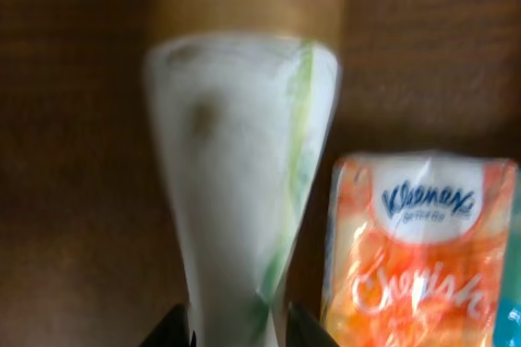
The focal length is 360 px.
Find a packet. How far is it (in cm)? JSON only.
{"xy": [420, 210], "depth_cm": 10.8}
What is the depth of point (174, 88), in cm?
11.7
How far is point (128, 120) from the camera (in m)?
0.123
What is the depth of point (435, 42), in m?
0.128
